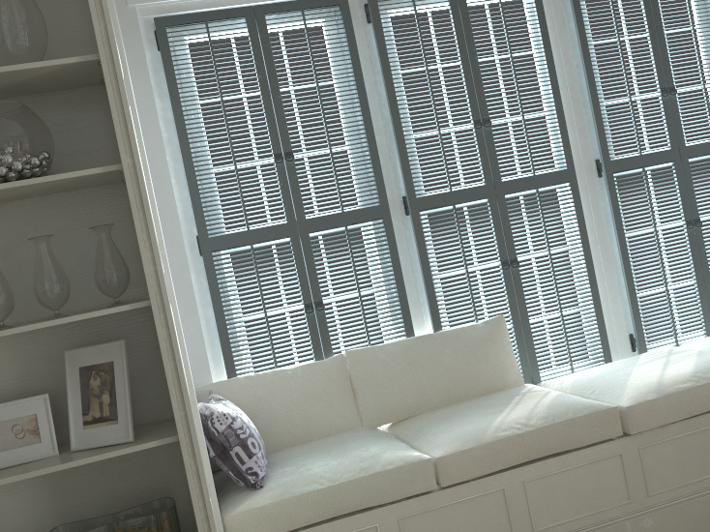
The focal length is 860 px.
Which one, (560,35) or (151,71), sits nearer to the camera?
(151,71)

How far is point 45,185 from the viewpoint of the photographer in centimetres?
254

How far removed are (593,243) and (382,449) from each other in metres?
1.65

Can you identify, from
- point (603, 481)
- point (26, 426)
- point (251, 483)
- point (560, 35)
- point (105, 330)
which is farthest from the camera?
point (560, 35)

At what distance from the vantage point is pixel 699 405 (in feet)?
11.1

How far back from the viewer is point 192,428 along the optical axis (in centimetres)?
251

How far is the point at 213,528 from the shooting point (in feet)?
8.25

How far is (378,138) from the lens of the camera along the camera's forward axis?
3.94m

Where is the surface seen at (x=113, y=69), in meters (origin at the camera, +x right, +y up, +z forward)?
(-0.70, 0.57, 2.48)

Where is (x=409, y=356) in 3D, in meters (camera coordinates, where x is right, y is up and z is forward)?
(0.24, -0.40, 3.79)

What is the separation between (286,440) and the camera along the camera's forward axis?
3.61 m

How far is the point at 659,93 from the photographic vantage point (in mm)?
4257

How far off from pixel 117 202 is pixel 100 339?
0.45 m

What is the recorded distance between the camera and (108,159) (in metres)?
2.83

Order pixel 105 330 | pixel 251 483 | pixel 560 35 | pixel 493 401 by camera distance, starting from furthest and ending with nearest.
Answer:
1. pixel 560 35
2. pixel 493 401
3. pixel 251 483
4. pixel 105 330

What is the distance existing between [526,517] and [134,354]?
156 centimetres

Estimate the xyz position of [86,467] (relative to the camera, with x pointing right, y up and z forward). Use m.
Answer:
(-0.87, -0.65, 2.80)

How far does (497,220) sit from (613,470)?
1.27 meters

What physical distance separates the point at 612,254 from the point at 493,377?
945 mm

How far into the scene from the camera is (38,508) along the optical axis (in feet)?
9.06

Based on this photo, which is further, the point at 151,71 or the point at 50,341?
the point at 151,71

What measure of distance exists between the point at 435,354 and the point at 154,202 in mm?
1511
